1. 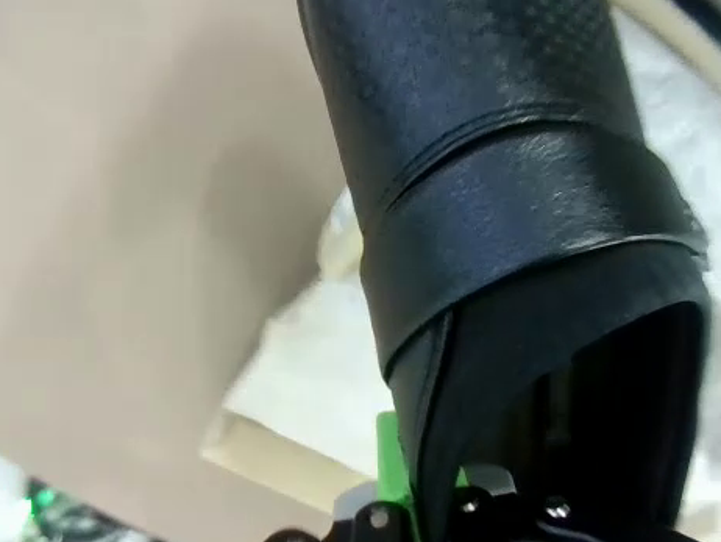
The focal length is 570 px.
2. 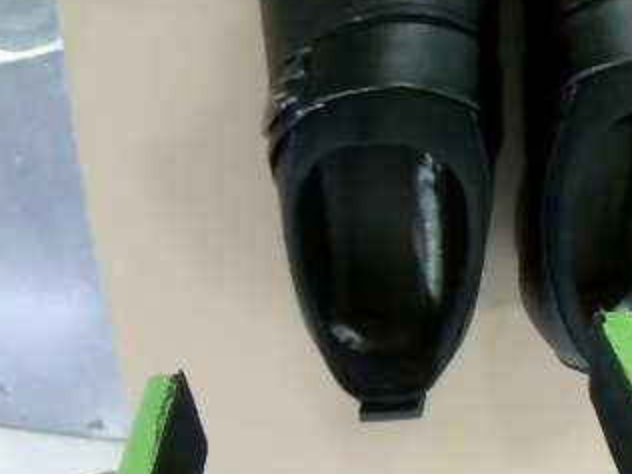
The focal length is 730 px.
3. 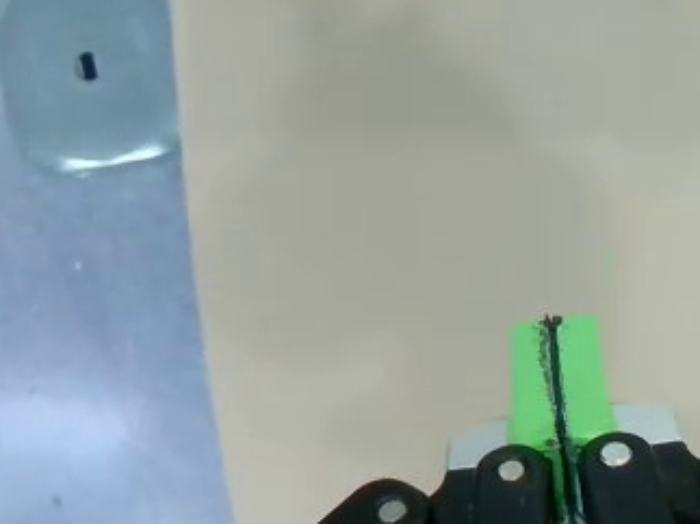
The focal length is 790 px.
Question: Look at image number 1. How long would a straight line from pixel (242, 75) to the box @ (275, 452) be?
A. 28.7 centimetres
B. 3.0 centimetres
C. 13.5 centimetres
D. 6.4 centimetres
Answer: A.

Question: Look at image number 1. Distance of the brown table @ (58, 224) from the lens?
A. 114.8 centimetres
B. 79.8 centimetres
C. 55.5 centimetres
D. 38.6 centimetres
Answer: D.

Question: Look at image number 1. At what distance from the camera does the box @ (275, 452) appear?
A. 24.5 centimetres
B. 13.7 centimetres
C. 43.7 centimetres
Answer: C.

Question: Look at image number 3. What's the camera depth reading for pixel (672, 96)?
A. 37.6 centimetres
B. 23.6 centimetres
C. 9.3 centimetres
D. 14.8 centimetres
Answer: A.

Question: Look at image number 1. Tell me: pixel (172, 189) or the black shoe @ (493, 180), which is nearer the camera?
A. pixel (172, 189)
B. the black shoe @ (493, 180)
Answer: B.

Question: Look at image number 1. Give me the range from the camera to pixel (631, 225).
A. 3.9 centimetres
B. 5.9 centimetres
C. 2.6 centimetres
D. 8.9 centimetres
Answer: D.

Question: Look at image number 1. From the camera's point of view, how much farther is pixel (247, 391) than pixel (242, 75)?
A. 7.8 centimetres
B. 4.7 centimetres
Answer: A.

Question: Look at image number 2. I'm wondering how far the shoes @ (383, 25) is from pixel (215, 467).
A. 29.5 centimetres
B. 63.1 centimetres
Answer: A.

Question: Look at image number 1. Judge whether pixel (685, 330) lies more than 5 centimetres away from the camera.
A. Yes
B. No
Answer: A.

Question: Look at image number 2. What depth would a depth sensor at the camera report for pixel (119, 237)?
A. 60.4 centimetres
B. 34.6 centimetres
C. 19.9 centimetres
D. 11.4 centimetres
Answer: B.

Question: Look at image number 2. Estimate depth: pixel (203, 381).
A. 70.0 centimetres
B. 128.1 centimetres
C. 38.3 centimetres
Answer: C.

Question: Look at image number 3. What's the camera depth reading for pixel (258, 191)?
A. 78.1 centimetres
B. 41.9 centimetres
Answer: B.

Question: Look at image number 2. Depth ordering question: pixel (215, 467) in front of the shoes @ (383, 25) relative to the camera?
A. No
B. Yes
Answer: A.

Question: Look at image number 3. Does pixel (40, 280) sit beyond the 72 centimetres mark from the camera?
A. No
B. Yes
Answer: B.

